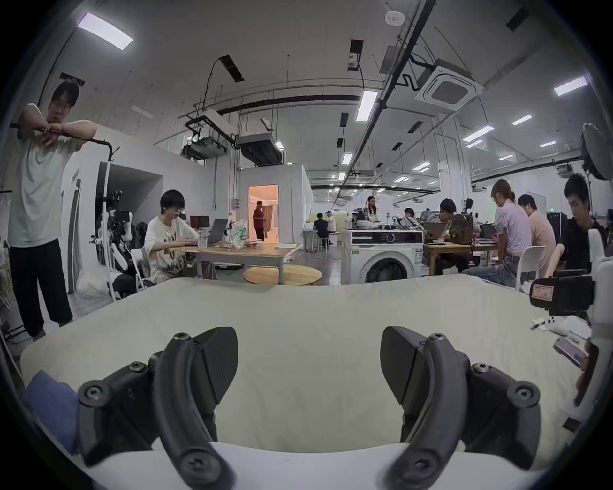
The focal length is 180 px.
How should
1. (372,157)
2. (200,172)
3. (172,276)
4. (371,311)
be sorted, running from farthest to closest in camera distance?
(372,157)
(200,172)
(172,276)
(371,311)

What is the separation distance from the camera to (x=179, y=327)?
452 mm

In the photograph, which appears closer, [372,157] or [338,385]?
[338,385]

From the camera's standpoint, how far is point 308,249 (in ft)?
20.749

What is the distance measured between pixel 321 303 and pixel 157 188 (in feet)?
16.826

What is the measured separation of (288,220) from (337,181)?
3.043 meters

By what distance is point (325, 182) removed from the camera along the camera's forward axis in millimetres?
7547

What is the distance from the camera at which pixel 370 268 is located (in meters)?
1.299

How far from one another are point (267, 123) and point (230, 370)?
23.866 ft

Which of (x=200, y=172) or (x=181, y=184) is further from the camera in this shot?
(x=200, y=172)

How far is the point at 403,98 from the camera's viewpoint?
13.278 ft

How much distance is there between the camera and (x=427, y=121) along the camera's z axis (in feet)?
16.545

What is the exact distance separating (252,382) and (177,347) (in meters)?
0.329

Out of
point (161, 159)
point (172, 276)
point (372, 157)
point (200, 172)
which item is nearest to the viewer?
point (172, 276)

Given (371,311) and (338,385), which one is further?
(371,311)

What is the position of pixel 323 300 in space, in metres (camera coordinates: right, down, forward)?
(0.073, 0.235, 0.761)

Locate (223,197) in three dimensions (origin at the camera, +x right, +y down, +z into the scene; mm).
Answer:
(-2802, -1610, 5593)

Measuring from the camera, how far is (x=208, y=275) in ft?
5.092

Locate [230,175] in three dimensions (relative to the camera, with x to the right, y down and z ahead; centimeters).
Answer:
(-261.9, -241.2, 564.7)

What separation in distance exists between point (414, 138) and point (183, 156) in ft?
29.386

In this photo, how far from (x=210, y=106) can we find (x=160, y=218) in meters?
4.417

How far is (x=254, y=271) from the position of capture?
180.7 centimetres

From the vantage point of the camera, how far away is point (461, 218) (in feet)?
3.909
